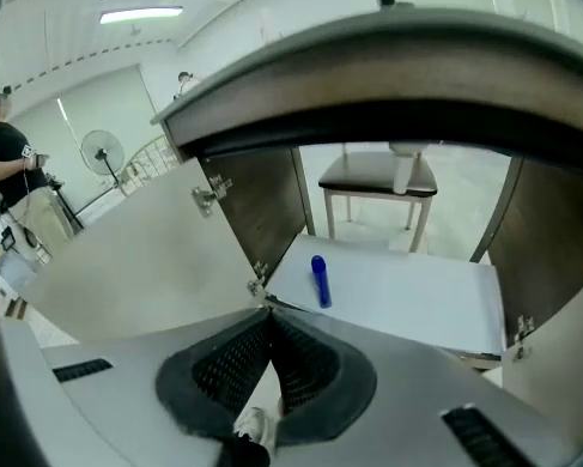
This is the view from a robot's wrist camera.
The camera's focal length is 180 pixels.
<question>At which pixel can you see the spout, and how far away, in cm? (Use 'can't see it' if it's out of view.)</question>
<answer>can't see it</answer>
